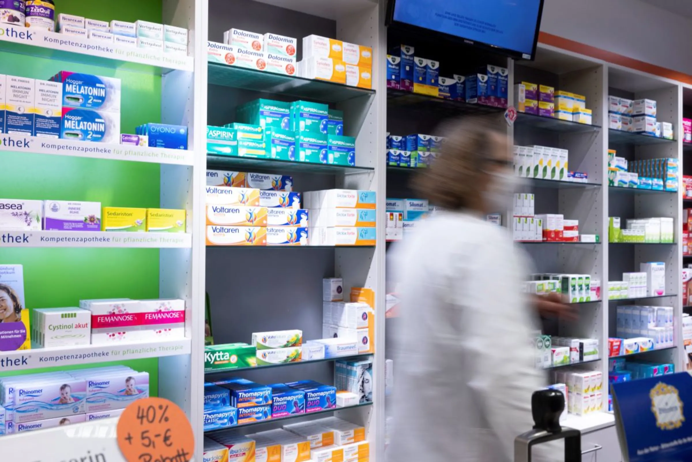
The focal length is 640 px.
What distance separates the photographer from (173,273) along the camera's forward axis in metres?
2.97

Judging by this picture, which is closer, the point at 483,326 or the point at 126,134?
the point at 483,326

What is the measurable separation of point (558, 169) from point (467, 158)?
272 centimetres

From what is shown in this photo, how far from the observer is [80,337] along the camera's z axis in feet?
8.32

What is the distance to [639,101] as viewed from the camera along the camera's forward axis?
16.5 ft

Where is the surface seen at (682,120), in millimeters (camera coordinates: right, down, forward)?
(2834, -928, 5352)

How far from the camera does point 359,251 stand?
3590 millimetres

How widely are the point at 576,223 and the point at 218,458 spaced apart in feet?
9.80

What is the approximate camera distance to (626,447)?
2189mm

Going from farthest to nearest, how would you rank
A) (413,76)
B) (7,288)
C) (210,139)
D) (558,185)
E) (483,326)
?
(558,185) > (413,76) > (210,139) > (7,288) > (483,326)

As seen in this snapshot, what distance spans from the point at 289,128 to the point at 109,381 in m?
1.50

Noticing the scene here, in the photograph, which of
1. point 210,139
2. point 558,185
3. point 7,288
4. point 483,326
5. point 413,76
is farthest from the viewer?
point 558,185

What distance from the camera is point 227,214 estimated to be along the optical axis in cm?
295

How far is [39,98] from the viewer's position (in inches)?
96.7

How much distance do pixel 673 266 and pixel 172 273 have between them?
4181 millimetres

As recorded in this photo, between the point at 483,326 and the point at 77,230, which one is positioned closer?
the point at 483,326

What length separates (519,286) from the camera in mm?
1853

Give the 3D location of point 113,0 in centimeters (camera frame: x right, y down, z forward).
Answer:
(-111, -110, 304)

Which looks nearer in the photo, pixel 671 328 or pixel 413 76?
pixel 413 76

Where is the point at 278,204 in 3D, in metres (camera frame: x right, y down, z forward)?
(-0.34, -0.13, 3.21)

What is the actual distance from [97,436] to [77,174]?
6.56ft

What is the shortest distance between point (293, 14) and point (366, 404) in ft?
7.35

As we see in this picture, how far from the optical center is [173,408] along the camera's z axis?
122cm
